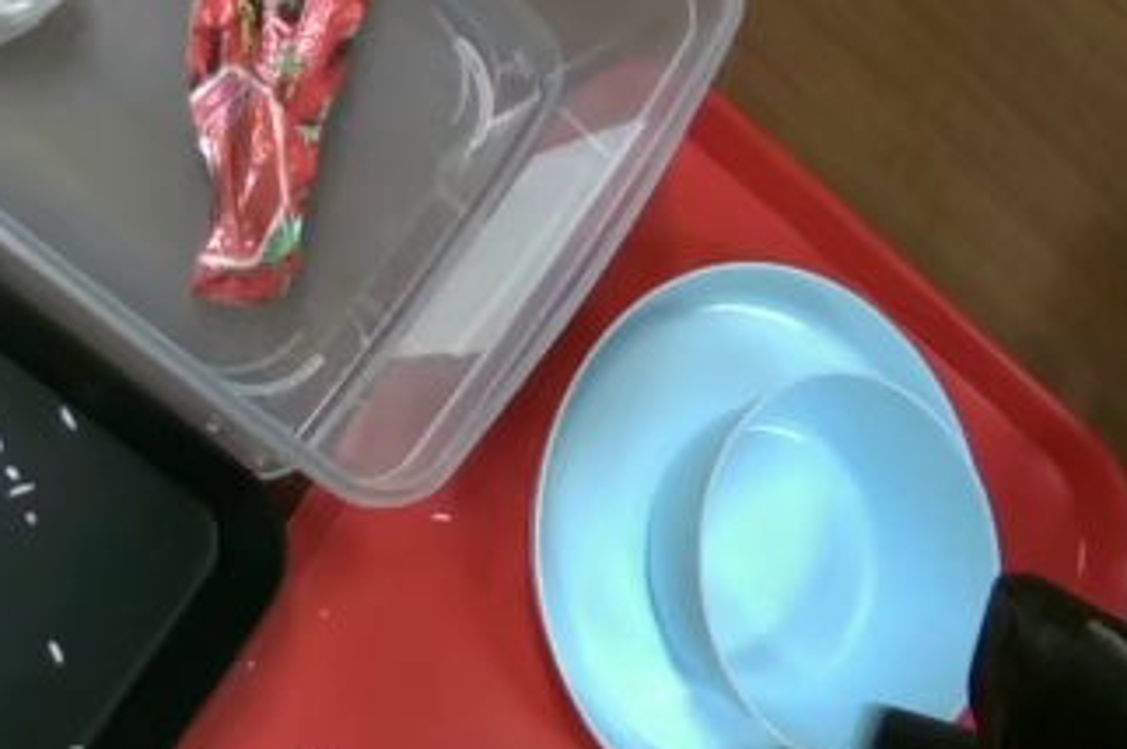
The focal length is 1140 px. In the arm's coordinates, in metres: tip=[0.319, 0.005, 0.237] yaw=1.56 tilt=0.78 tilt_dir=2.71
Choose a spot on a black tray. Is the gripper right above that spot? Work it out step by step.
Black tray: pixel (138, 575)
Going straight down, the gripper lands at: (98, 543)
Error right in the image ≈ 0.011 m
Error up in the image ≈ -0.009 m
Image right, in the arm's axes = (cos(yaw), sin(yaw)) = (cos(1.56), sin(1.56)) = (0.011, 1.000)
Image up, in the arm's axes = (-sin(yaw), cos(yaw)) = (-1.000, 0.011)
Move = error right · image right + error up · image up = 0.011 · (0.011, 1.000) + (-0.009) · (-1.000, 0.011) = (0.009, 0.011) m
New position = tip + move = (0.319, 0.005) + (0.009, 0.011) = (0.328, 0.016) m
Distance to move = √(0.009² + 0.011²) = 0.014 m
Lined up (within 0.02 m)? 0.014 < 0.02, so yes
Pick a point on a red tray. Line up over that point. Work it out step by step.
Red tray: pixel (386, 736)
Going straight down, the gripper lands at: (98, 543)
Error right in the image ≈ 0.087 m
Error up in the image ≈ -0.056 m
Image right, in the arm's axes = (cos(yaw), sin(yaw)) = (cos(1.56), sin(1.56)) = (0.011, 1.000)
Image up, in the arm's axes = (-sin(yaw), cos(yaw)) = (-1.000, 0.011)
Move = error right · image right + error up · image up = 0.087 · (0.011, 1.000) + (-0.056) · (-1.000, 0.011) = (0.057, 0.086) m
New position = tip + move = (0.319, 0.005) + (0.057, 0.086) = (0.376, 0.091) m
Distance to move = √(0.057² + 0.086²) = 0.103 m
Lined up already (within 0.02 m)? 0.103 ≥ 0.02, so no
